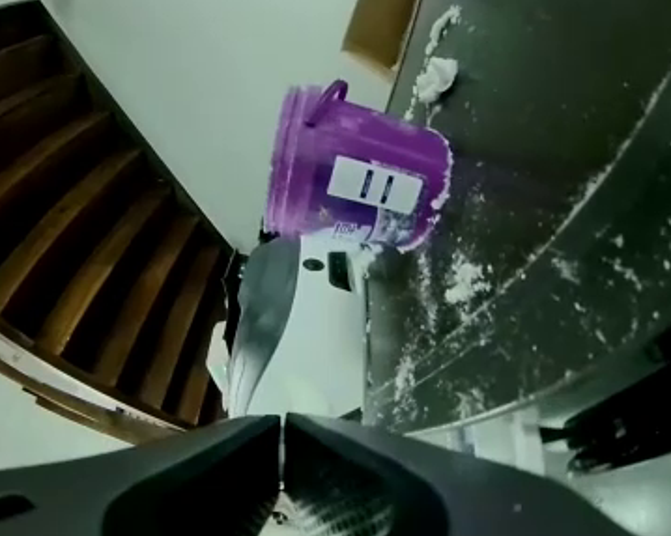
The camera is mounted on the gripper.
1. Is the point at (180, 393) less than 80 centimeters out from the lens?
nope
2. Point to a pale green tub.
no pale green tub in this image
